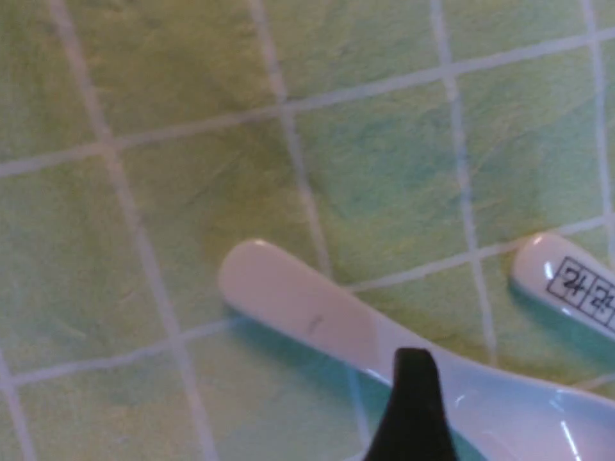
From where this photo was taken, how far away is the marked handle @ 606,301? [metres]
0.149
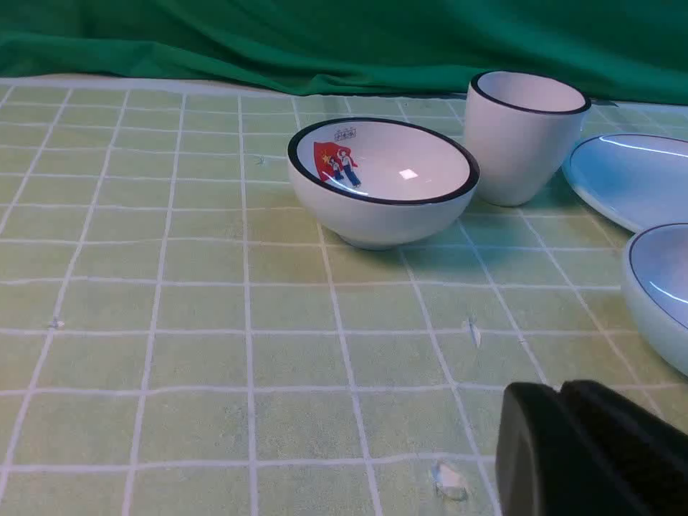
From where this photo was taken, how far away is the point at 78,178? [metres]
0.424
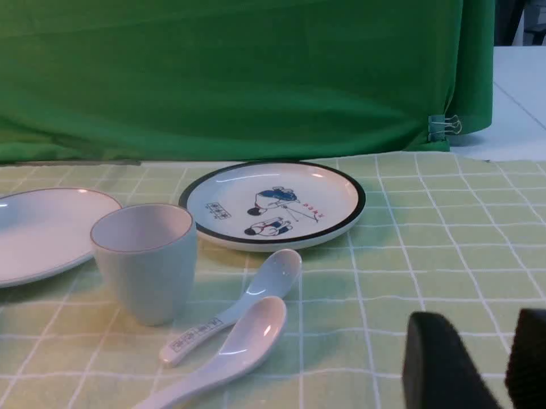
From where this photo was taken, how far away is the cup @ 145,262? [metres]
0.347
